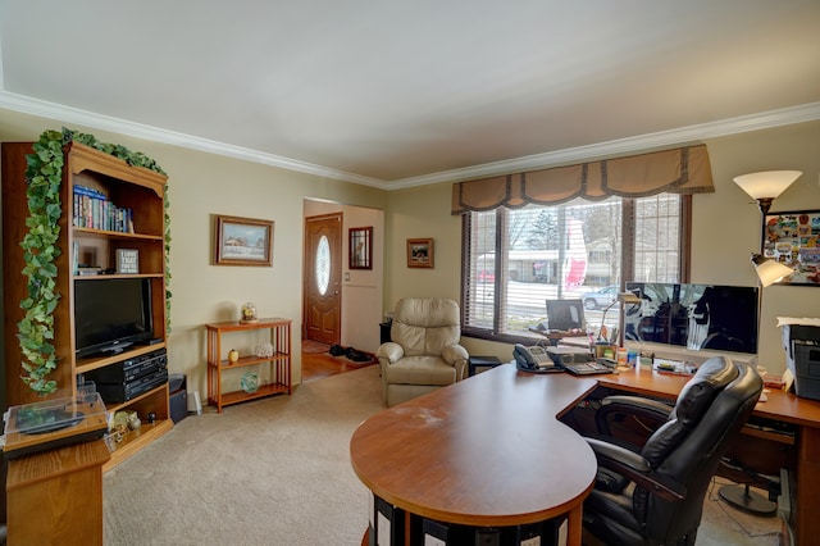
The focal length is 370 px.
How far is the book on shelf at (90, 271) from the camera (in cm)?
258.4
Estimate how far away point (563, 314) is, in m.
3.139
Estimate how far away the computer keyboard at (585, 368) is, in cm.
247.1
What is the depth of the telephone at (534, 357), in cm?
253.3
